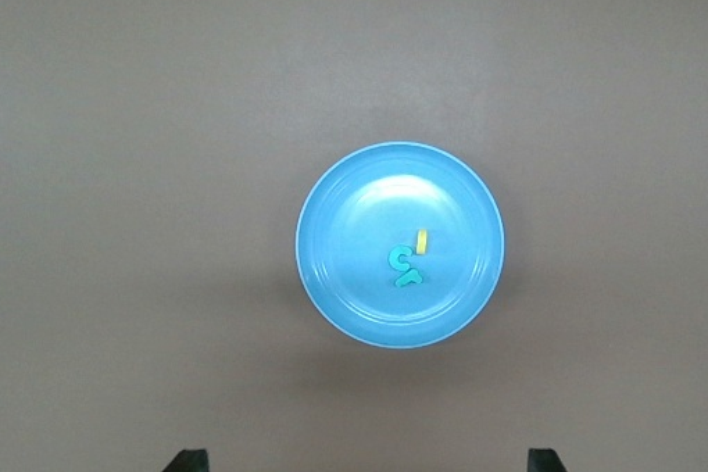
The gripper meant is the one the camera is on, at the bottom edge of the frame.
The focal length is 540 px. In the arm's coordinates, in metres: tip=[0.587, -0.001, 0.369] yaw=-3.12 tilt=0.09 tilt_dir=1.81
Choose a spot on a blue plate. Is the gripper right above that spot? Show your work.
Blue plate: pixel (401, 233)
Where the gripper would land: (386, 256)
Gap right in the image ≈ 0.015 m
Gap up in the image ≈ 0.022 m
Image right, in the arm's axes = (cos(yaw), sin(yaw)) = (cos(-3.12), sin(-3.12)) = (-1.000, -0.022)
Image up, in the arm's axes = (-sin(yaw), cos(yaw)) = (0.022, -1.000)
Move = gap right · image right + gap up · image up = 0.015 · (-1.000, -0.022) + 0.022 · (0.022, -1.000) = (-0.015, -0.022) m
Target = tip + move = (0.587, -0.001) + (-0.015, -0.022) = (0.572, -0.023) m
Length of the move = √((-0.015)² + (-0.022)²) = 0.027 m
Lined up (within 0.02 m)? 0.027 ≥ 0.02, so no
